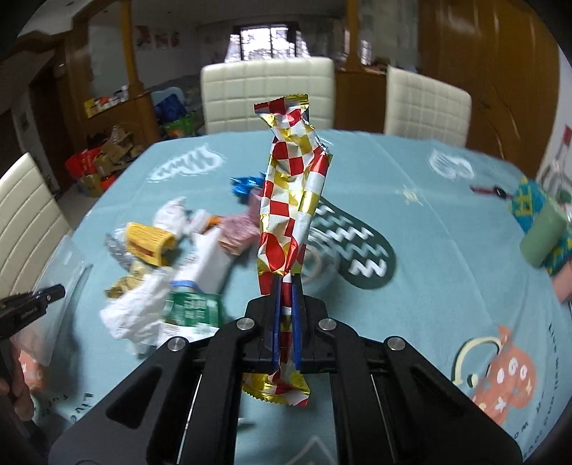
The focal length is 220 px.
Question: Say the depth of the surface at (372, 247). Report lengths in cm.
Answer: 23.9 cm

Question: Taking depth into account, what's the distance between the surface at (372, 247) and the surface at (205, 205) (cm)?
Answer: 23.1 cm

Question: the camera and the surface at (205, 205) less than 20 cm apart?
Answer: no

